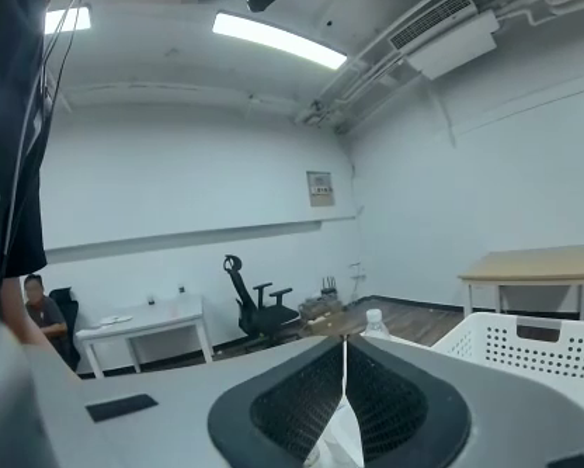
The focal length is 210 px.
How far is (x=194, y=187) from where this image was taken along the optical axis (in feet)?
8.724

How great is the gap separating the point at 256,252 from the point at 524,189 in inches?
127.15

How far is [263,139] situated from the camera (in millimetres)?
3042

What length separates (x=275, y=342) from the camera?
2451mm

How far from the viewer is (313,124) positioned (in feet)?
10.892

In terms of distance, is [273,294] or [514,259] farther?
[273,294]

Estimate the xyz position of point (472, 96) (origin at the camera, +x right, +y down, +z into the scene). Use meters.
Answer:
(1.914, -1.574, 1.552)

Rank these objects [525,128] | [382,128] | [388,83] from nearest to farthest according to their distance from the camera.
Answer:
[525,128], [388,83], [382,128]

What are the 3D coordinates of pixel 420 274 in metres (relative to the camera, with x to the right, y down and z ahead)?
(1.736, 0.580, 2.531)

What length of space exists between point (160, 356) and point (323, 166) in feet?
11.573

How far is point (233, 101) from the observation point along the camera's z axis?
2.797 m

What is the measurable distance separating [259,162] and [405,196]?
2.122 metres

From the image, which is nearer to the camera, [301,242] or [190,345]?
[190,345]

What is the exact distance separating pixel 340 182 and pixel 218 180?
6.341 ft

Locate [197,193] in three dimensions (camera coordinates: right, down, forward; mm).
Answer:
(-1209, -503, 2669)

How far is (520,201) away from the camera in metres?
1.313

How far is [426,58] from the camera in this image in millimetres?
1486

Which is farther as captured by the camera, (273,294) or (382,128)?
(382,128)

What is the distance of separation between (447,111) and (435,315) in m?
2.571

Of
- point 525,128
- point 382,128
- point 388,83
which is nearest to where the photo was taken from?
point 525,128

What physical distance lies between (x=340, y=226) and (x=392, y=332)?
185.6 cm

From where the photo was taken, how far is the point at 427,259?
7.913 ft

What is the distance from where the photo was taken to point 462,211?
1906 mm
